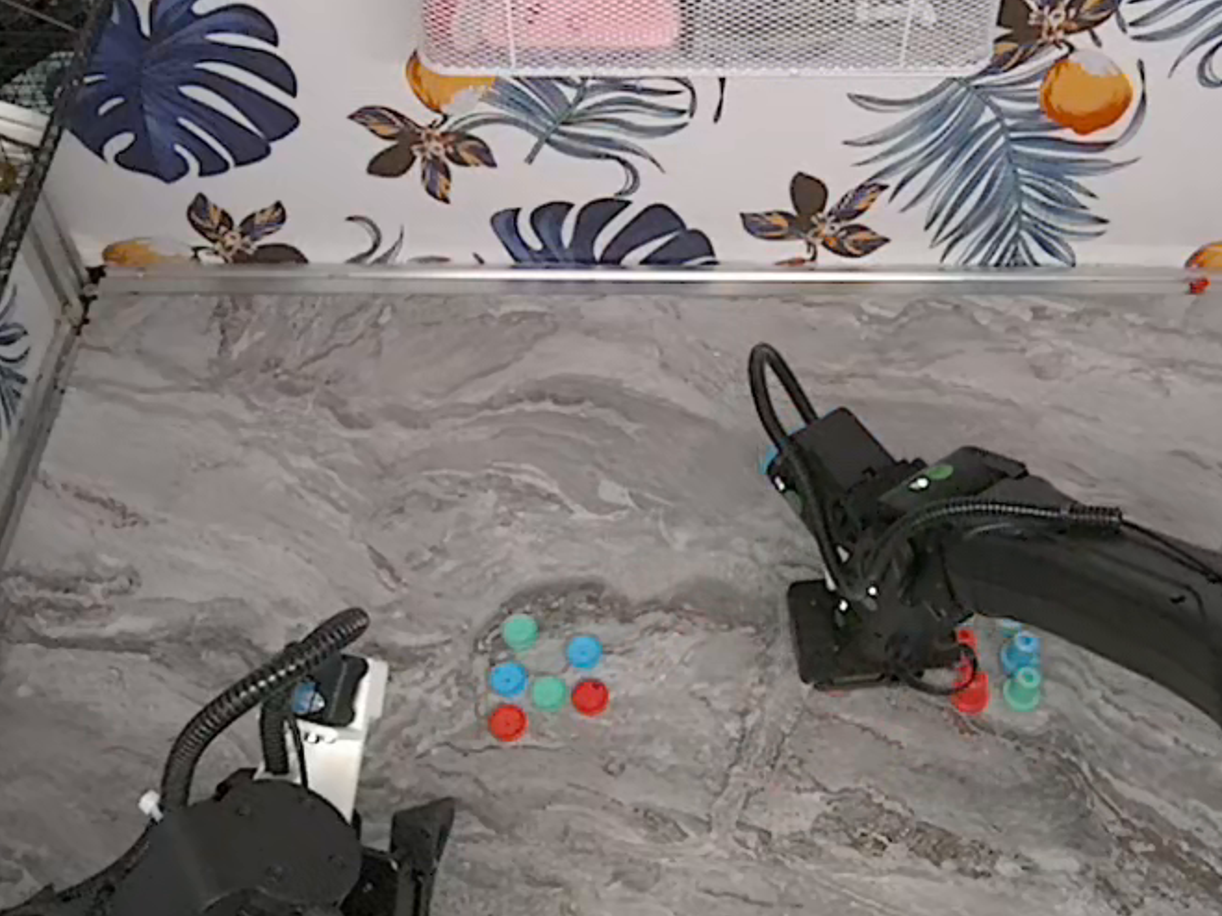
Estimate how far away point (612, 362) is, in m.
1.190
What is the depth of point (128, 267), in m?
1.287
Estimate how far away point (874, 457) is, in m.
0.791
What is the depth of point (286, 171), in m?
1.195
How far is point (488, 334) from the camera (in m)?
1.205
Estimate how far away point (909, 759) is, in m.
0.958
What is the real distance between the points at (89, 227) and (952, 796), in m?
0.897
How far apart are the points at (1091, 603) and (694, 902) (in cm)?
39.9
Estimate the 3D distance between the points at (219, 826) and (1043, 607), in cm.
37.2
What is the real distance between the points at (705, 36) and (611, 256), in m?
0.382
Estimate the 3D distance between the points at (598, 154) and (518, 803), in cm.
55.5
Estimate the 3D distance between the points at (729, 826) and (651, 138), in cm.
57.0
